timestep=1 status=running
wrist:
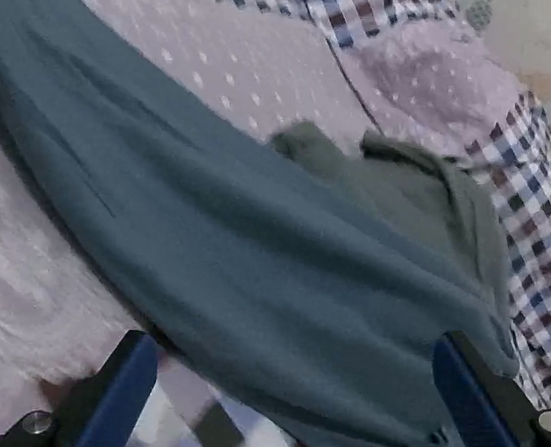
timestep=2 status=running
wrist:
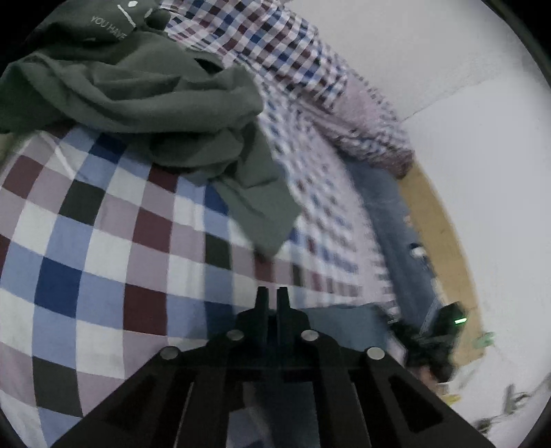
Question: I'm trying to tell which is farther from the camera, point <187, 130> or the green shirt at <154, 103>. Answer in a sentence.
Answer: It's point <187, 130>.

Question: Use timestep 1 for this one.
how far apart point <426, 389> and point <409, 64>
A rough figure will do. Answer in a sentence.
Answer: I'd say 52 centimeters.

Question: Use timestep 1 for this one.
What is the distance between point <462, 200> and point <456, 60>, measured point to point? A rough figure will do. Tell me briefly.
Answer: Close to 36 centimeters.

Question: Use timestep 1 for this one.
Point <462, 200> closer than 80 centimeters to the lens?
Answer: yes

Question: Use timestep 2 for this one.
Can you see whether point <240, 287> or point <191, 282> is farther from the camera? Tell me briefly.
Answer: Point <240, 287>.

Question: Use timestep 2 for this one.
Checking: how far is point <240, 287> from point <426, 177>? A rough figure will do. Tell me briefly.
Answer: Around 121 centimeters, point to point.

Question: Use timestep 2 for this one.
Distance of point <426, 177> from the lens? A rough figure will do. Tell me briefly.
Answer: Roughly 90 centimeters.

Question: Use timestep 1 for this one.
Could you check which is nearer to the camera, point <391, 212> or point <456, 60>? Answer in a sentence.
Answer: The nearer one is point <391, 212>.

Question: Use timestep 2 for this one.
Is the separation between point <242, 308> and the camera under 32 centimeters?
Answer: yes

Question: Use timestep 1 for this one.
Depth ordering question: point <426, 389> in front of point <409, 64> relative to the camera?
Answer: yes

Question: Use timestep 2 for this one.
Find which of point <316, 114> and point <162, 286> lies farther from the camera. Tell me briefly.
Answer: point <316, 114>

